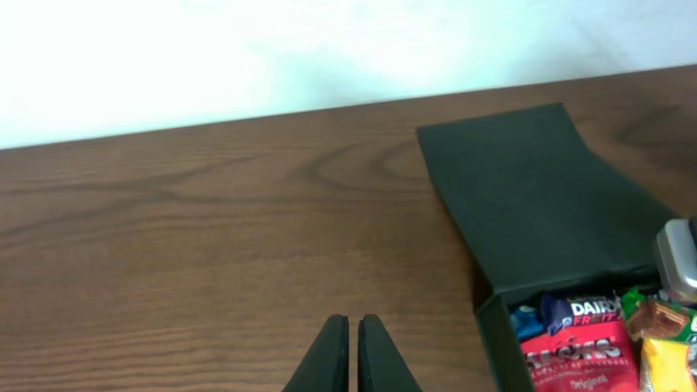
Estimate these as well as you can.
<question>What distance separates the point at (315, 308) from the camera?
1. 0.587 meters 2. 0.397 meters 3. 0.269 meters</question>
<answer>2</answer>
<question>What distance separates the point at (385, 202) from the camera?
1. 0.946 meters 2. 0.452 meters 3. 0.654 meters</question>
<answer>2</answer>
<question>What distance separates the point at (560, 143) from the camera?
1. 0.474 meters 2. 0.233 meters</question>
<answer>1</answer>
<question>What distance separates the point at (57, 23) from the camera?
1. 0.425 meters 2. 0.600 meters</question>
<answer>1</answer>
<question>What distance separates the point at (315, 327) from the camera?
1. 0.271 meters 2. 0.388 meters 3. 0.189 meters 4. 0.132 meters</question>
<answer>2</answer>
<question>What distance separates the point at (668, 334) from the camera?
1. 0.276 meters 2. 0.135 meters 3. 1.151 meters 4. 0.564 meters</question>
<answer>1</answer>
